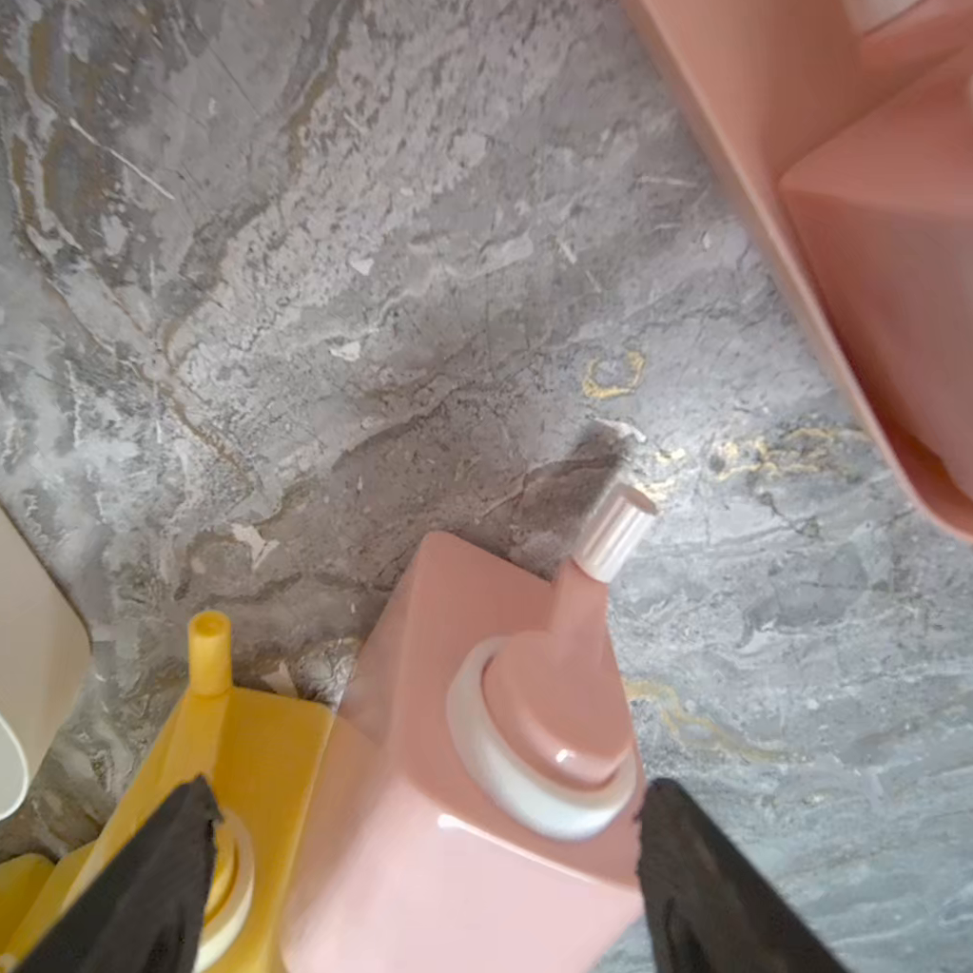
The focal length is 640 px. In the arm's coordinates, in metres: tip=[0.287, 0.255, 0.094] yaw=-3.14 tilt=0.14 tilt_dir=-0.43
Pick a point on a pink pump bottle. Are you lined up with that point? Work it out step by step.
Pink pump bottle: pixel (463, 886)
Where the gripper would land: (446, 732)
Offset right in the image ≈ 0.005 m
Offset up in the image ≈ -0.020 m
Image right, in the arm's axes = (cos(yaw), sin(yaw)) = (cos(-3.14), sin(-3.14)) = (-1.000, -0.002)
Image up, in the arm's axes = (-sin(yaw), cos(yaw)) = (0.002, -1.000)
Move = offset right × image right + offset up × image up = 0.005 × (-1.000, -0.002) + (-0.020) × (0.002, -1.000) = (-0.005, 0.020) m
New position = tip + move = (0.287, 0.255) + (-0.005, 0.020) = (0.282, 0.275) m
Distance to move = √((-0.005)² + 0.020²) = 0.021 m
Lined up (within 0.02 m)? 0.021 ≥ 0.02, so no
